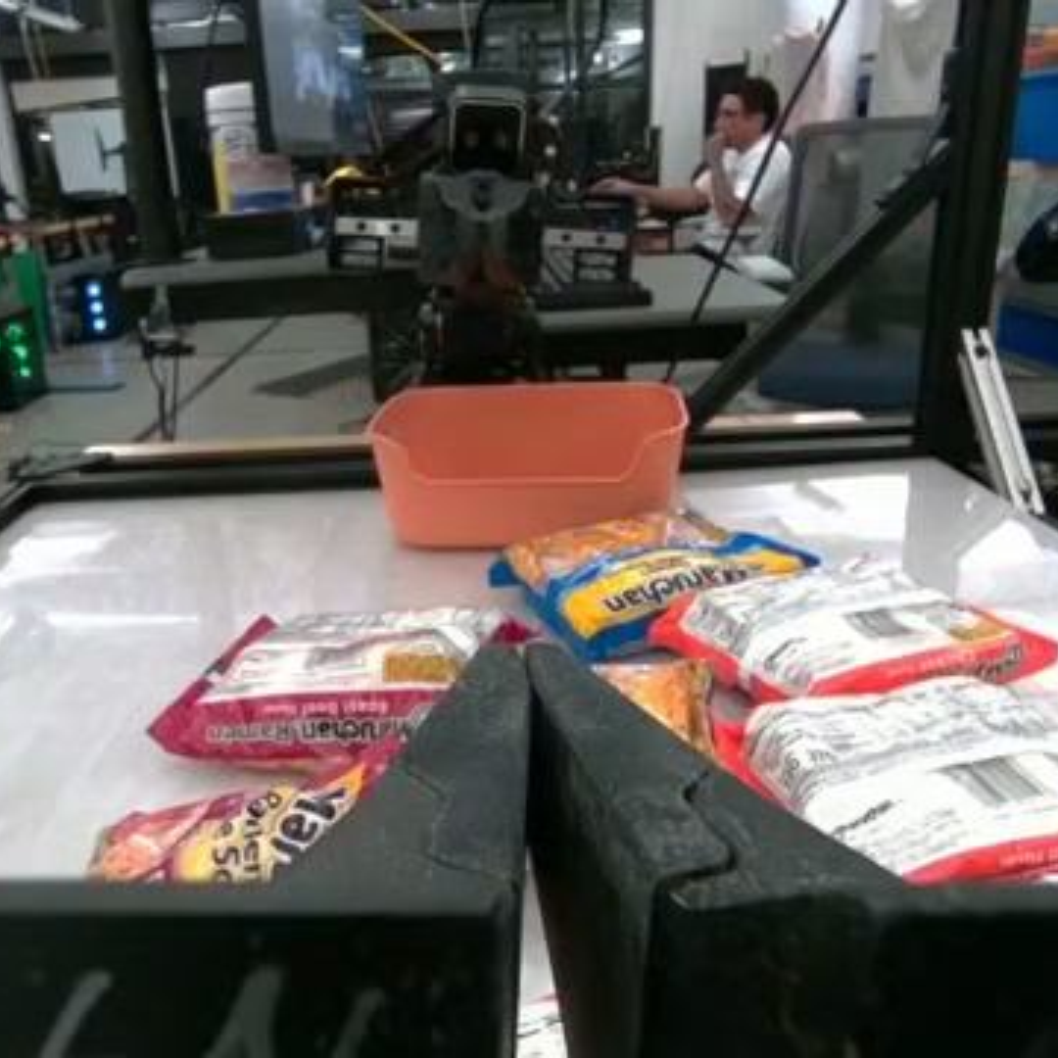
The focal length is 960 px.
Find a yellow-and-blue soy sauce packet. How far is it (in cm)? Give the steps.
Location: (603, 574)
Edge pixels: (534, 608), (785, 545)
Apparent size = sqrt((785 - 534)**2 + (608 - 545)**2) = 259 px
True size ~ 14.4 cm
Depth = focal length * true size / apparent size = 960 * 14.4 / 259 = 53.4 cm
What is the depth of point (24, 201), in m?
5.205
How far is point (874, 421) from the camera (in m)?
0.783
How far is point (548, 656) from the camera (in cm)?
10.3
